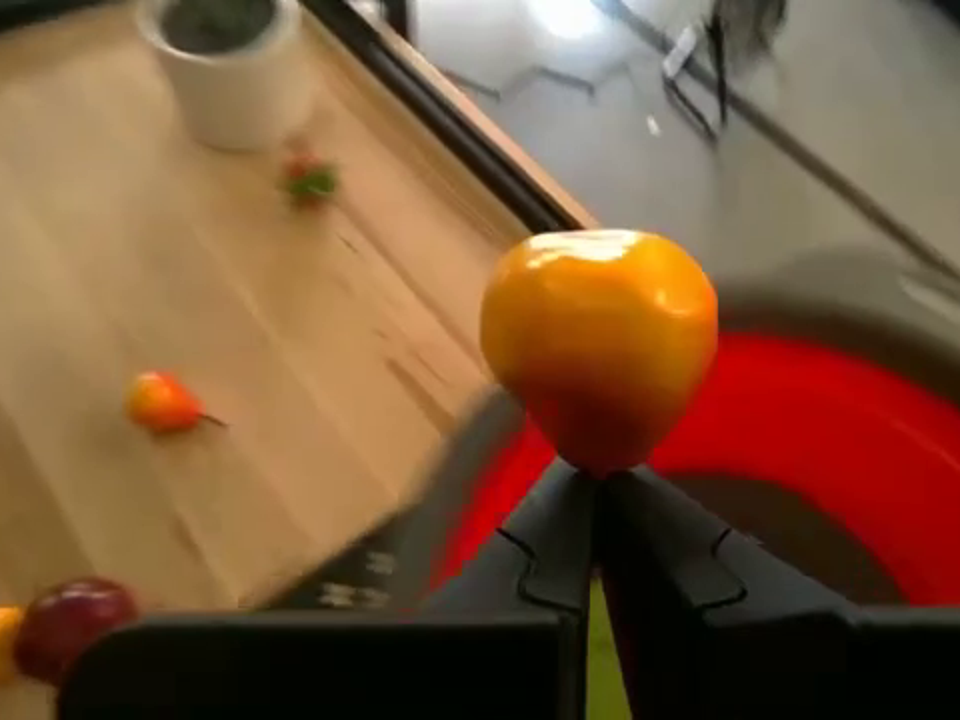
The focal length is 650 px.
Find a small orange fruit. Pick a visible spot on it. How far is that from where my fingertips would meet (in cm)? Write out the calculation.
Where the fingertips would meet: pixel (601, 469), depth ≈ 10.9 cm
Small orange fruit: pixel (599, 343), depth ≈ 7.8 cm
Forward = object depth - fingertip depth = 7.8 - 10.9 = -3.1 cm
Right of the fingertips ≈ -0.3 cm
Down from the fingertips ≈ -2.0 cm
Straight-line distance = √(forward² + right² + down²) = √((-3.1)² + (-0.3)² + (-2.0)²) = 3.7 cm
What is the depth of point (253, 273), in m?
0.408
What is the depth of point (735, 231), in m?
1.619
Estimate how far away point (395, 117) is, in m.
0.489
